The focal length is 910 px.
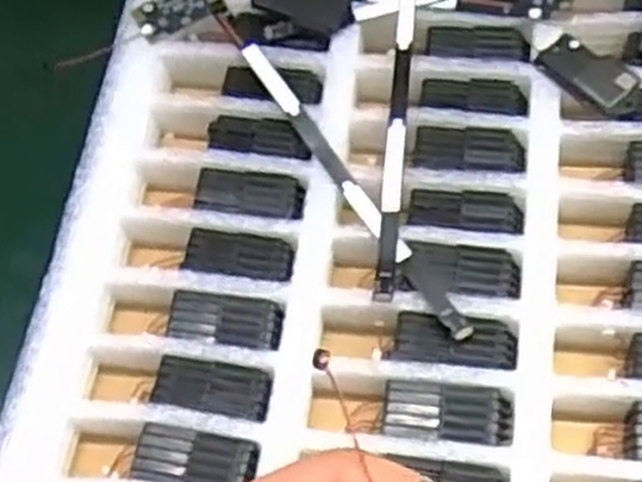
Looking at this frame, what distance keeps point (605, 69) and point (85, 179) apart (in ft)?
0.66

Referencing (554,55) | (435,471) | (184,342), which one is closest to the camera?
(435,471)

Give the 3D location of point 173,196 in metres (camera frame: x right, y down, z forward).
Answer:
(-0.058, -0.017, 0.364)

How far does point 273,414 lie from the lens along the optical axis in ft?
0.97

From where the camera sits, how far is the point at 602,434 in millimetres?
299

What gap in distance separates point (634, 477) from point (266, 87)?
19.1 centimetres

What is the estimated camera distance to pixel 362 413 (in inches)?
12.23

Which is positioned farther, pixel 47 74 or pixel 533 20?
pixel 47 74

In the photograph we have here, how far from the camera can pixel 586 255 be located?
31.3 cm

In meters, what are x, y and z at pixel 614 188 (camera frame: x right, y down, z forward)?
(0.104, -0.019, 0.321)

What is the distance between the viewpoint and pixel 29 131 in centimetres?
49.6

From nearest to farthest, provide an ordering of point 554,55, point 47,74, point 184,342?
point 184,342 → point 554,55 → point 47,74

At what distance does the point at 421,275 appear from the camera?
311 millimetres

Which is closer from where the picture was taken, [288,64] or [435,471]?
[435,471]

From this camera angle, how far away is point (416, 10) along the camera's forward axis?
1.194 feet

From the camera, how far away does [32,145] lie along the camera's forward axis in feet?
1.61

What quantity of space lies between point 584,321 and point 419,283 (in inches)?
2.21

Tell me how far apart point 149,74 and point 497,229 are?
15.3 centimetres

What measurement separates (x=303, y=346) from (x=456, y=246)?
0.06m

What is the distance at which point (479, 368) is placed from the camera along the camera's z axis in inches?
11.72

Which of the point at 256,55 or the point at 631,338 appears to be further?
the point at 256,55

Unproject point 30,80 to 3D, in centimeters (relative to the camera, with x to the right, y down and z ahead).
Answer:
(-16.3, -9.0, 51.6)

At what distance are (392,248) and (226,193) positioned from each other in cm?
6.7
